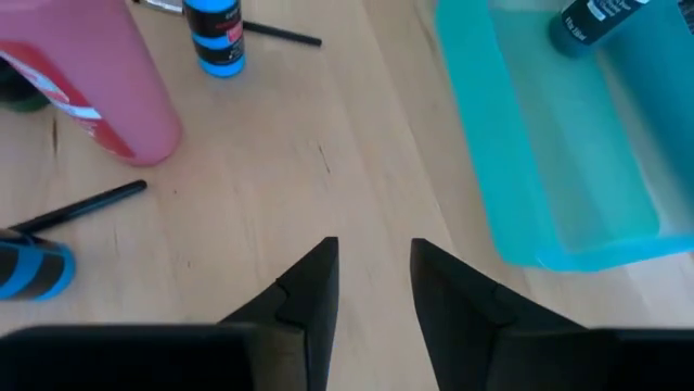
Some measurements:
[request] If a sheet slid horizontally across the camera's lens and covered the green bottle near (23, 99) before the small blue bottle near (220, 42), which side did it come in from, left or right?
[reply] Left.
[request] If something struck the small blue bottle near (220, 42) on its right as seen in the photo, would the small blue bottle near (220, 42) move toward the edge or the middle of the frame?
[reply] The edge.
